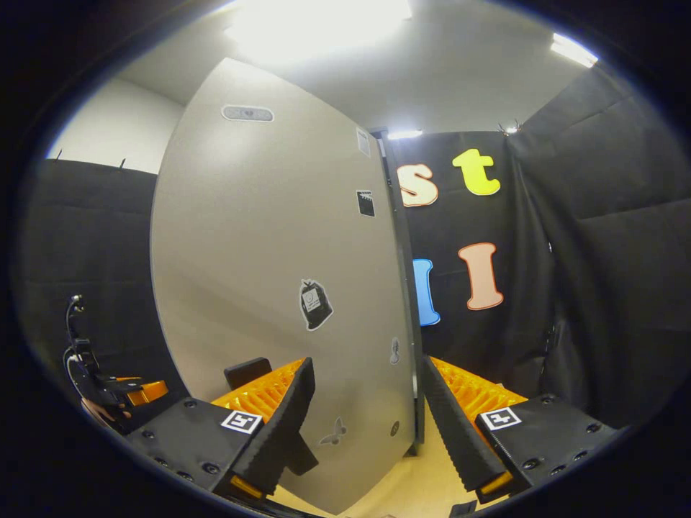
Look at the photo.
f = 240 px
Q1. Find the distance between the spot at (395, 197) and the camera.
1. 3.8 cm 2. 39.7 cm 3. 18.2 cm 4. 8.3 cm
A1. 2. 39.7 cm

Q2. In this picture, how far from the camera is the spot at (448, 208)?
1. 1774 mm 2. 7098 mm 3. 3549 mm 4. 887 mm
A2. 4. 887 mm

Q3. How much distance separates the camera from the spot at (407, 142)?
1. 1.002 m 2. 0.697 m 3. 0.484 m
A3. 1. 1.002 m

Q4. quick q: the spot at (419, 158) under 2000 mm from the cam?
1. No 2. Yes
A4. 2. Yes

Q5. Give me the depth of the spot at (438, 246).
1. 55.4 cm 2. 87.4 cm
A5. 2. 87.4 cm

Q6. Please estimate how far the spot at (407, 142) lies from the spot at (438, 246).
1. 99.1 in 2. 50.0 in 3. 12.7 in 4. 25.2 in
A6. 4. 25.2 in

